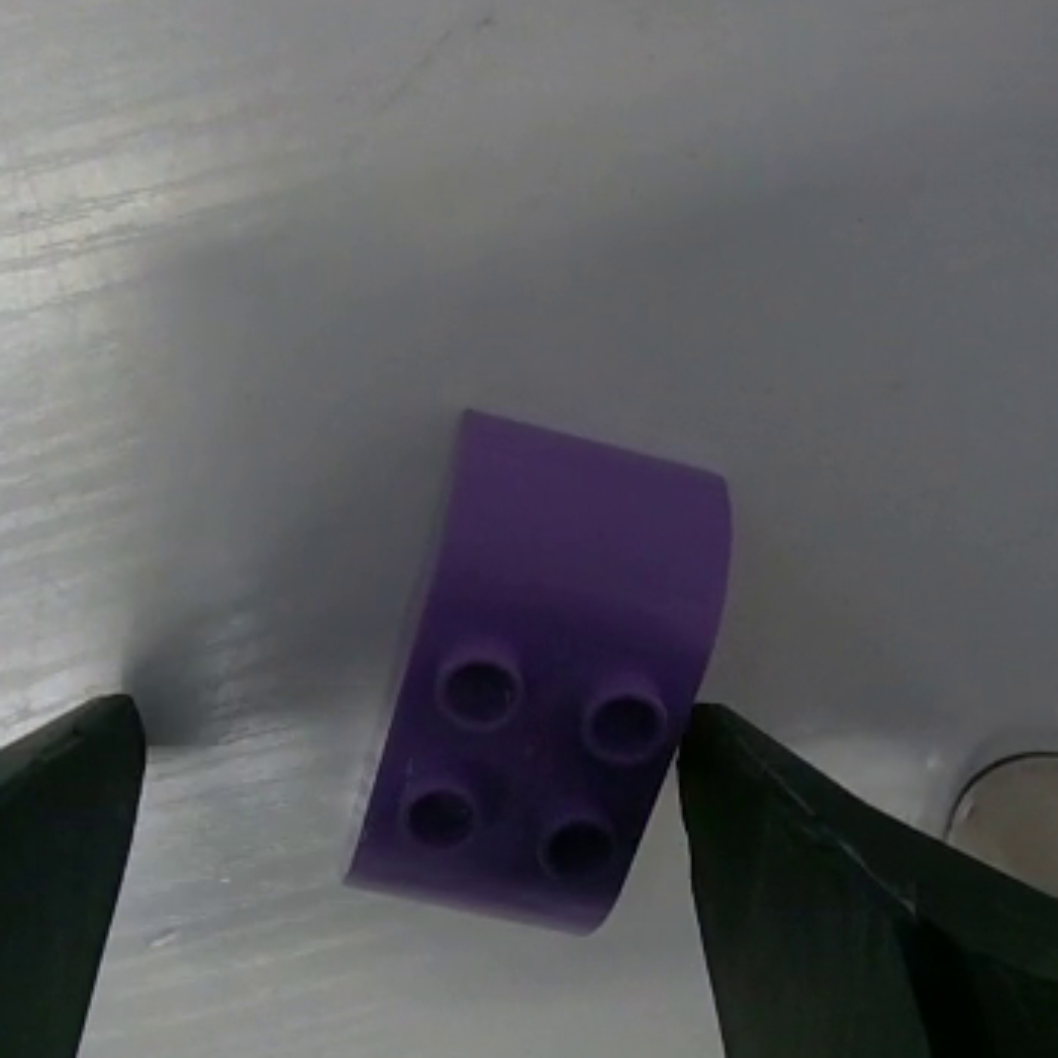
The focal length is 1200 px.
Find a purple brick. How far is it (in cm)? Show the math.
Location: (553, 683)
Endpoints: (493, 910), (609, 446)
Size in pixels = √((609 − 493)² + (910 − 446)²) = 478 px
Physical size ≈ 5.4 cm
Depth = focal length × physical size ÷ size in pixels = 1200 × 5.4 ÷ 478 = 13.6 cm
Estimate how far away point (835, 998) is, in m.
0.088
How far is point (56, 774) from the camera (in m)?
0.120
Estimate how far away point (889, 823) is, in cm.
10.2
